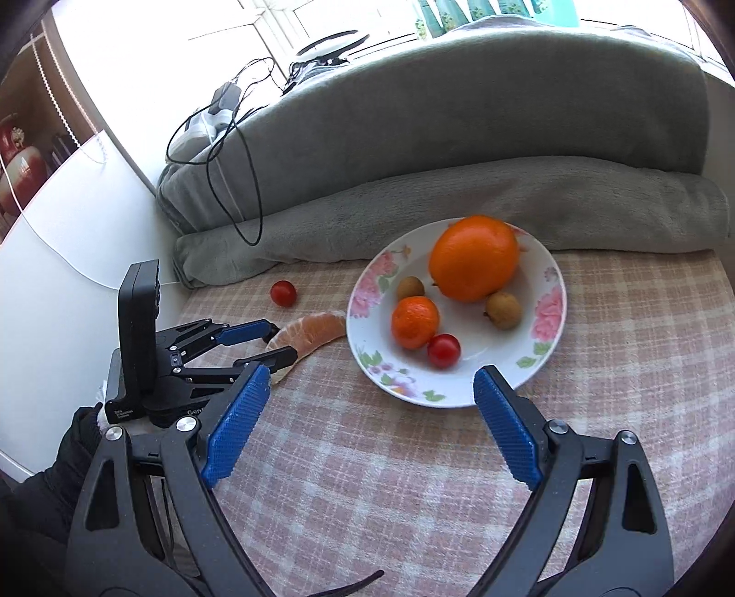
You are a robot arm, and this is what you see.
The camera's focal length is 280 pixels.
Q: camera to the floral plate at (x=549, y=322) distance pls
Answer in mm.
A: ~168 mm
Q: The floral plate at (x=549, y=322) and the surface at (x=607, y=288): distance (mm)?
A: ~87 mm
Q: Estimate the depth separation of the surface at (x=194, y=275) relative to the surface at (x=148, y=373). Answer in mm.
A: ~304 mm
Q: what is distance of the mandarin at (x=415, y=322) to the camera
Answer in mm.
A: ~203 mm
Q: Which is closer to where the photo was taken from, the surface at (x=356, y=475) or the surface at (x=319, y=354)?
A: the surface at (x=356, y=475)
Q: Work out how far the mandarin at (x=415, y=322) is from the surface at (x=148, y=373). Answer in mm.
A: ~197 mm
